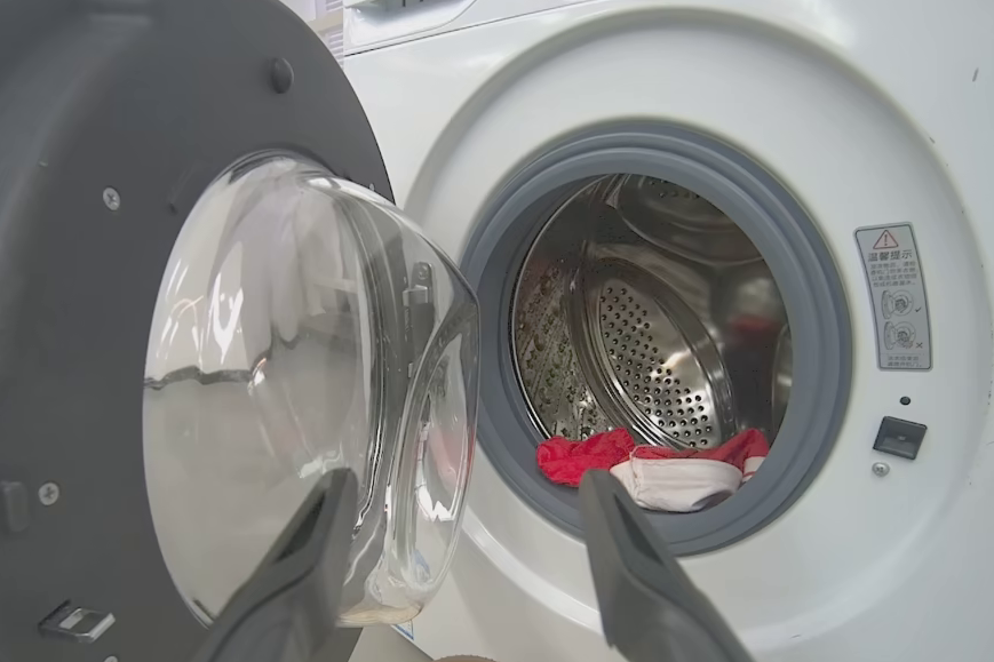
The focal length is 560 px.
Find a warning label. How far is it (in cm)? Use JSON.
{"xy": [885, 242], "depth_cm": 29.7}
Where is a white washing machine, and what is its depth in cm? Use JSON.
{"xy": [794, 199], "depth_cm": 32.5}
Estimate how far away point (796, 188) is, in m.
0.319
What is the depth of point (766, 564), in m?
0.390
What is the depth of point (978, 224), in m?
0.255
